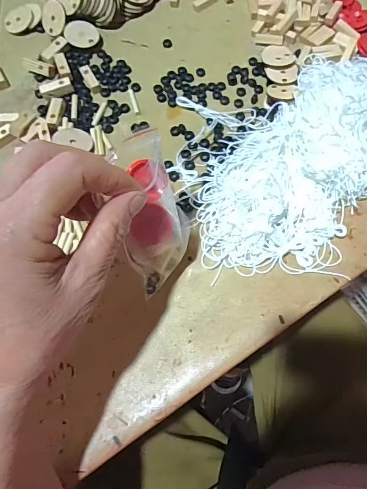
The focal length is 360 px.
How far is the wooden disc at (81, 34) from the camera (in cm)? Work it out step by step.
Opposite edges: (63, 34), (100, 34)
True span ~ 3.9 cm
Span in pixels = 100 - 63 = 37 px
Distance from the camera = focal length * true span / span in pixels = 360 * 3.9 / 37 = 37.9 cm
